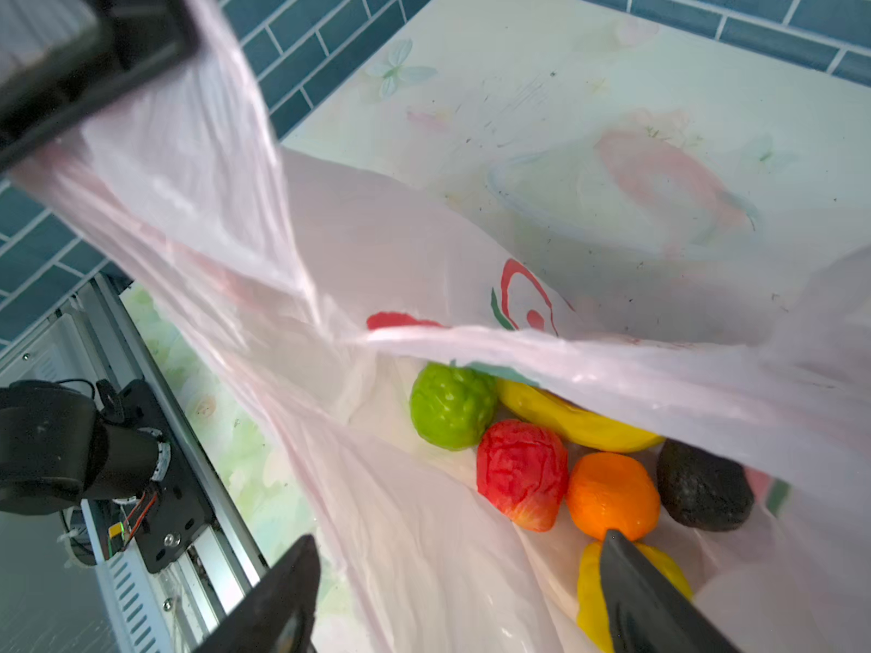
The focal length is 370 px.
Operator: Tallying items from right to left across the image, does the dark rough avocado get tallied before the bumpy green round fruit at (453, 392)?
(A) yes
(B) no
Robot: (A) yes
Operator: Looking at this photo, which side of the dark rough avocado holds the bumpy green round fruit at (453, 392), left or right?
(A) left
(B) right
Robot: (A) left
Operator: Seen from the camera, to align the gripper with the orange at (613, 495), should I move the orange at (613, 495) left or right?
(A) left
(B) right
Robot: (A) left
